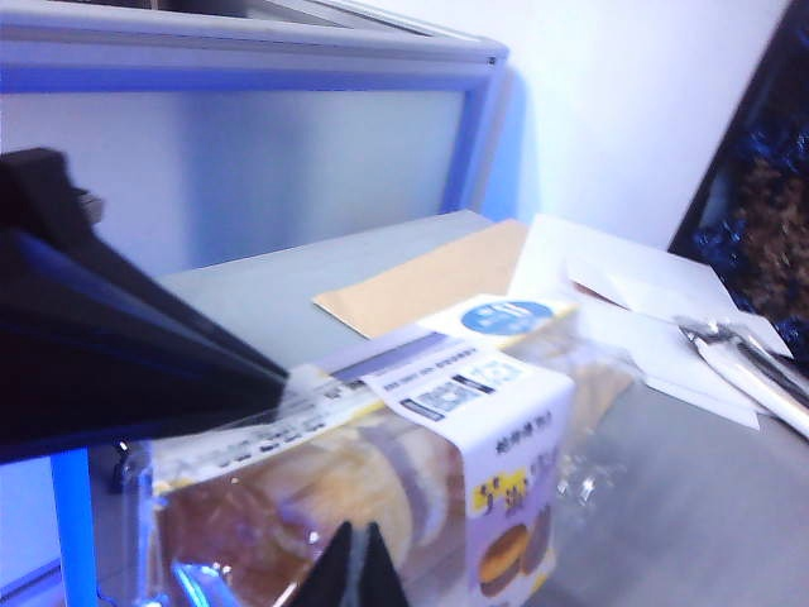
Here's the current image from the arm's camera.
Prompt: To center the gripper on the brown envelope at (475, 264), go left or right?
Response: right

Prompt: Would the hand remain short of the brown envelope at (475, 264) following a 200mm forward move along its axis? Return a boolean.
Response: True

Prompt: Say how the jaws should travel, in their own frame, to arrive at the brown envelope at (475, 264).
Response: Right: 45mm, then down: 94mm, then forward: 271mm

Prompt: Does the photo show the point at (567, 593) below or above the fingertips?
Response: Below

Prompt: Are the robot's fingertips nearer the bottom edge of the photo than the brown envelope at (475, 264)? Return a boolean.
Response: True

